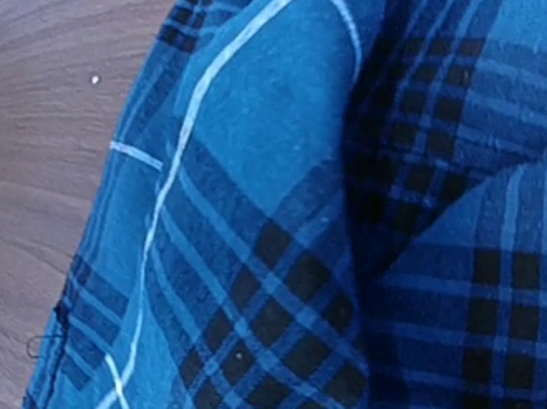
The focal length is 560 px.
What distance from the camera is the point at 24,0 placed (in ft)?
1.062

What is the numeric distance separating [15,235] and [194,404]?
15.7 cm

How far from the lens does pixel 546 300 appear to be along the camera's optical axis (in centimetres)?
10.0

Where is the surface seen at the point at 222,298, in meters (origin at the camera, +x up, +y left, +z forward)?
(-0.023, 0.012, 0.135)

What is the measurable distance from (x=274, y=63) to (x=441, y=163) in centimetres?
4.8

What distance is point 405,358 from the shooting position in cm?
12.0

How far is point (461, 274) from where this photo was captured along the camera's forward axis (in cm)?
11.3

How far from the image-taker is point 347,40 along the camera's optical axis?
5.54 inches

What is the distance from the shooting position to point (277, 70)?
13.8cm

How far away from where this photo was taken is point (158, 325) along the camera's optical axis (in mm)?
155

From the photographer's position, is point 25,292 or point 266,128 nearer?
point 266,128

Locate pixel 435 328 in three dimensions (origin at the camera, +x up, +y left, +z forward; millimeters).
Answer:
(-26, -35, 115)

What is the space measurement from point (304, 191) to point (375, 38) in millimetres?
51

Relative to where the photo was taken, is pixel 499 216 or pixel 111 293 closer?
pixel 499 216

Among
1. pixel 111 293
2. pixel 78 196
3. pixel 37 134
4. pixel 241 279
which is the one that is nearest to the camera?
pixel 241 279

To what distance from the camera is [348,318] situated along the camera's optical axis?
0.400 feet

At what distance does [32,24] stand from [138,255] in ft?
0.671

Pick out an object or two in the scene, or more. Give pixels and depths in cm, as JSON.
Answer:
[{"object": "plaid shirt", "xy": [421, 262], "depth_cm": 12.1}]
